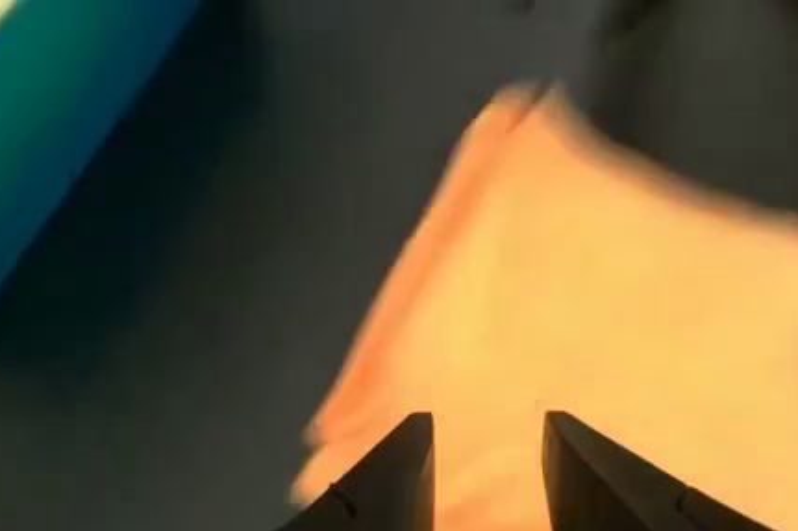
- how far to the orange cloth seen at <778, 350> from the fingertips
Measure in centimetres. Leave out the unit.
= 14.6
